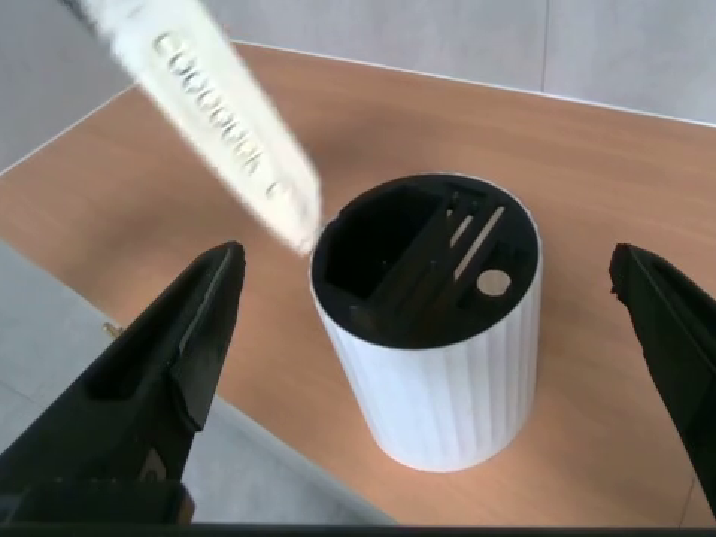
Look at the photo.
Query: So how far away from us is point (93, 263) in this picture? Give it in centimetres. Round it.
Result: 73 cm or so.
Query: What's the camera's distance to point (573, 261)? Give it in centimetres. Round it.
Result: About 50 cm.
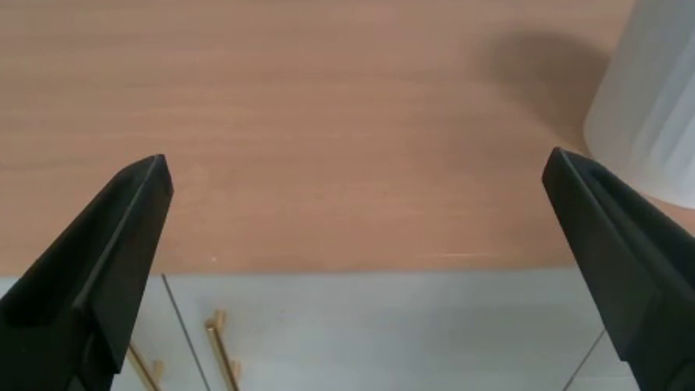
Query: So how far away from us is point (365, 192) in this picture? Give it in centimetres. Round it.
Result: 43 cm or so.
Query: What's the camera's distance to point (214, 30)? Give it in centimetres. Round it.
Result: About 64 cm.
